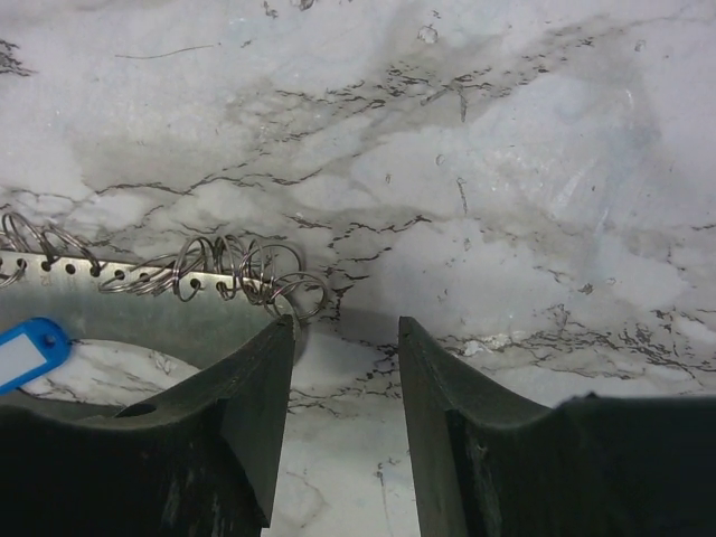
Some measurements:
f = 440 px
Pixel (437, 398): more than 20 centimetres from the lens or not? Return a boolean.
false
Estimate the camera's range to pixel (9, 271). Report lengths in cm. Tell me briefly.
I'd say 17.3 centimetres.
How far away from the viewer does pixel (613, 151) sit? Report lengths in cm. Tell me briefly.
I'd say 14.4 centimetres.
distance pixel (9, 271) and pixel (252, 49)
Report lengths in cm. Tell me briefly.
Looks like 13.0 centimetres.
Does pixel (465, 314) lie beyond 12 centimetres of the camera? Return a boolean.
true
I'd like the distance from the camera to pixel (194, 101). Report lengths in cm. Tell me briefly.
15.2 centimetres from the camera.
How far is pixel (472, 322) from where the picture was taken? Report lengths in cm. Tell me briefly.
Depth: 16.2 centimetres.
